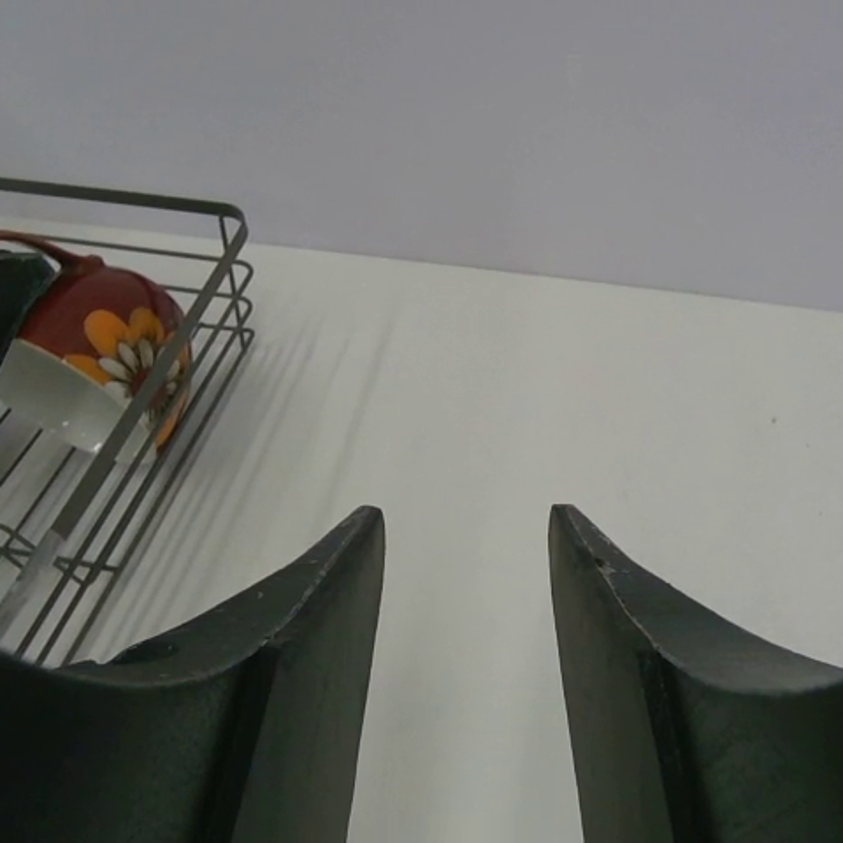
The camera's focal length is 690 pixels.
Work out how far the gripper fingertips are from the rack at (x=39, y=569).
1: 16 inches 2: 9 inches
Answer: 2: 9 inches
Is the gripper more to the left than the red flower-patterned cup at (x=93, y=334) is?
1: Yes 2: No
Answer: 2: No
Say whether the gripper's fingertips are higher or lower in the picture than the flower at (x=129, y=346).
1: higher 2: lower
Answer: 2: lower
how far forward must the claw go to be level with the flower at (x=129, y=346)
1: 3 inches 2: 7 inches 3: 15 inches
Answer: 2: 7 inches
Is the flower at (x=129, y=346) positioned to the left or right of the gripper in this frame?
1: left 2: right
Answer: 1: left
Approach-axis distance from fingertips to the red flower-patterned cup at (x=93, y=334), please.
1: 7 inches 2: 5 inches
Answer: 1: 7 inches
